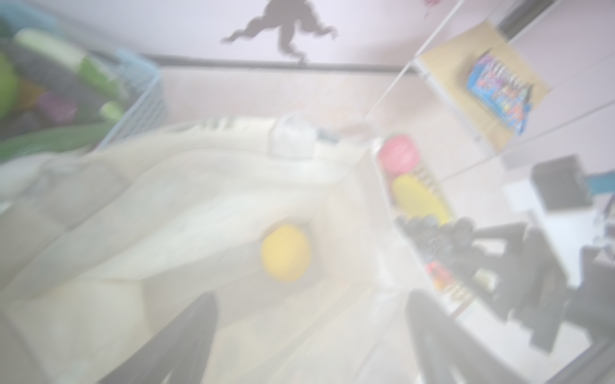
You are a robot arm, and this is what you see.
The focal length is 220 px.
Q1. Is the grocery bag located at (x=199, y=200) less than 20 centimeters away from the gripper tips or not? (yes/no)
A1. Yes

